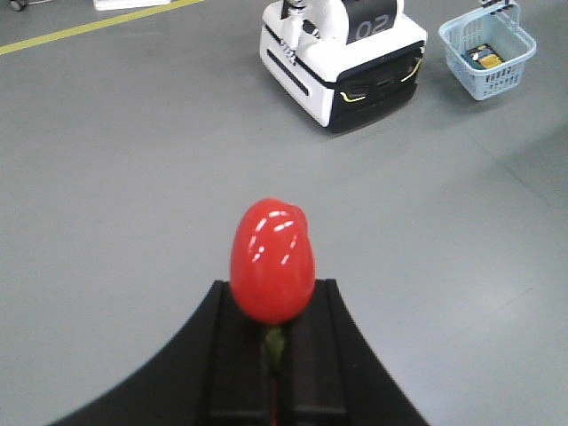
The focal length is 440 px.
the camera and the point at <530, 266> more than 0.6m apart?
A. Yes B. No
A. Yes
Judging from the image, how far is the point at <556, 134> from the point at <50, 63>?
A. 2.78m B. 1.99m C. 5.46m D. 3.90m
B. 1.99m
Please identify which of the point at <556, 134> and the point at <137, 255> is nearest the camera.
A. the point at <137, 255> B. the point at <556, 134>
A. the point at <137, 255>
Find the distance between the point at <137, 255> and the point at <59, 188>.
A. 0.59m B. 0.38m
B. 0.38m
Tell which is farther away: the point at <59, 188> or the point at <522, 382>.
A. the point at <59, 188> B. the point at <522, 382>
A. the point at <59, 188>
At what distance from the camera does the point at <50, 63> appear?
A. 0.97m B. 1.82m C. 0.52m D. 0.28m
B. 1.82m
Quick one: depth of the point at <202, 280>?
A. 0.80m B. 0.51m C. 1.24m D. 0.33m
C. 1.24m
